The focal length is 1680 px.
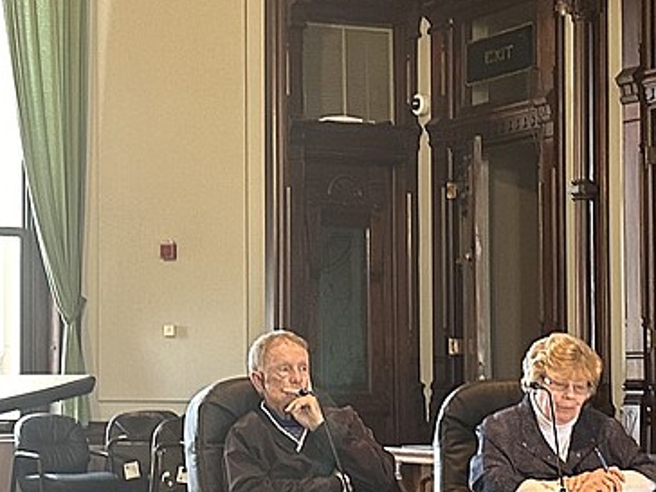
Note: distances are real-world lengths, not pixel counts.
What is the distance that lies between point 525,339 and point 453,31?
1974mm

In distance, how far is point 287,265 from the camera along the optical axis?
10.4 m

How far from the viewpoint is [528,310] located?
32.8 ft

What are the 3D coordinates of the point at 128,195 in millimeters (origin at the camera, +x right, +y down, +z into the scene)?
(-1265, -322, 10610)

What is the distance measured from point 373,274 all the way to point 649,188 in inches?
96.0

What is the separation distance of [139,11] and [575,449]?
630 cm

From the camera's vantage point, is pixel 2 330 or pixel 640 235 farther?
pixel 2 330

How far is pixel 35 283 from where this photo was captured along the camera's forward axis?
1052 centimetres

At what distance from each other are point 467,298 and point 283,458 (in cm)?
547

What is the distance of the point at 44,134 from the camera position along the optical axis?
1041 cm

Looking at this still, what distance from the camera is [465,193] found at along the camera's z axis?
10402 millimetres

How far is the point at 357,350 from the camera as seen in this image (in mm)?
10673

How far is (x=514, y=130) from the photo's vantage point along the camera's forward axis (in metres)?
9.91

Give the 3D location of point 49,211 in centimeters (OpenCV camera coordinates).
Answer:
(-174, -22, 1040)

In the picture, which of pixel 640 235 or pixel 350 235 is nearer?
pixel 640 235

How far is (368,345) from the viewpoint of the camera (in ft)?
35.0

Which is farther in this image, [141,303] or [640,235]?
[141,303]

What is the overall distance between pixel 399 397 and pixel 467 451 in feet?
17.3

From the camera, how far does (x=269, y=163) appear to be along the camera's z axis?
34.7ft

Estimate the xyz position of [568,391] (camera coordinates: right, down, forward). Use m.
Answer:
(0.69, 0.42, 4.94)

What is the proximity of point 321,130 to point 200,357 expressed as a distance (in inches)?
63.4
